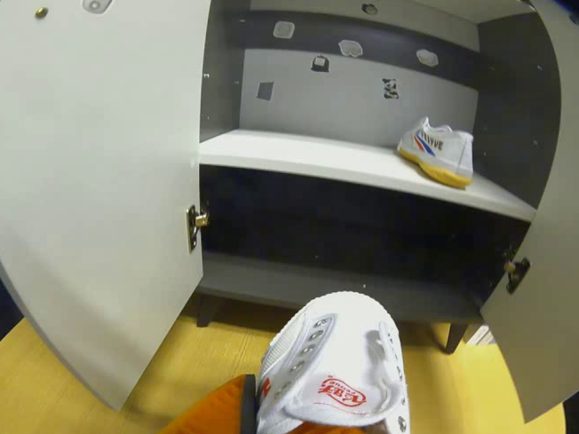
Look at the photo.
What margin of depth does pixel x=186, y=379 have over pixel x=219, y=428?
25.6 centimetres

Please report the distance between the lens and pixel x=416, y=138.
35.9 centimetres

Is pixel x=120, y=419 or is pixel x=237, y=201 the farther one from the camera?
pixel x=237, y=201

Identify whichever of pixel x=122, y=419 and pixel x=413, y=61 lies farther from the camera.
pixel x=413, y=61

Compute the norm of the vector from pixel x=413, y=61 to pixel x=120, y=419.
83.8 centimetres

